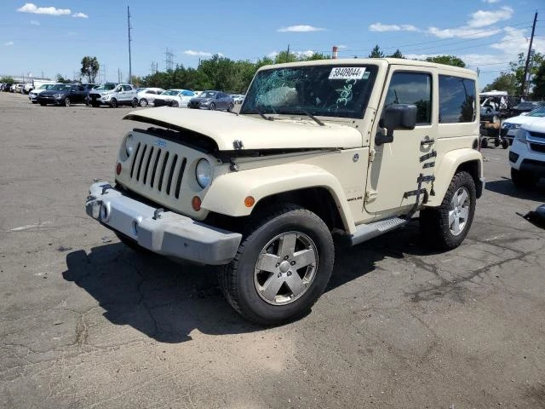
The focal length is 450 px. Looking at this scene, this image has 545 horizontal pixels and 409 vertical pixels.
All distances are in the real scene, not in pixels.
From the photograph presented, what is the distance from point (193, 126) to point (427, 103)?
251 cm

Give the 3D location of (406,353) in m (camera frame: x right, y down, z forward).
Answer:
(0.93, 1.03, 3.09)

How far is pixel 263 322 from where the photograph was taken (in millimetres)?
3223

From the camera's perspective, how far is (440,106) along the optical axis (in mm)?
4594

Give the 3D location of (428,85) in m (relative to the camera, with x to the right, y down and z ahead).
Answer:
(1.55, -1.18, 4.43)

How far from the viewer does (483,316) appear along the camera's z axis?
3676 millimetres

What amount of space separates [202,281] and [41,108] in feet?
90.2

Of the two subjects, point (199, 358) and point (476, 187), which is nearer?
point (199, 358)

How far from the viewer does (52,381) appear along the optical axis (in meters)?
2.61

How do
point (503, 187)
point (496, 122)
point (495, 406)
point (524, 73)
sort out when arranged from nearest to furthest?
1. point (495, 406)
2. point (503, 187)
3. point (496, 122)
4. point (524, 73)

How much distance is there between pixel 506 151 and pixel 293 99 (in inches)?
558

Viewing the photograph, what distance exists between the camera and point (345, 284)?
416cm

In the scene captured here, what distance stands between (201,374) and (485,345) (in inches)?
80.4

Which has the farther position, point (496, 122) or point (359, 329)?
point (496, 122)

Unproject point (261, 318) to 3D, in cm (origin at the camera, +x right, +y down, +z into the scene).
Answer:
(-8, 81, 317)

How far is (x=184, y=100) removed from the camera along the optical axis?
34000 millimetres

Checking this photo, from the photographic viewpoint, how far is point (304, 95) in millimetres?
4195

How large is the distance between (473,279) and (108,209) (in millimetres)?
3465

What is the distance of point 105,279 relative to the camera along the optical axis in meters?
3.99

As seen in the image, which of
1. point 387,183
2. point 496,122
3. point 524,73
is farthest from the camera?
point 524,73

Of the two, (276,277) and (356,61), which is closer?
(276,277)

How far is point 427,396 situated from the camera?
8.72 feet

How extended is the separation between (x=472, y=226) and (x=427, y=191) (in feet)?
7.03
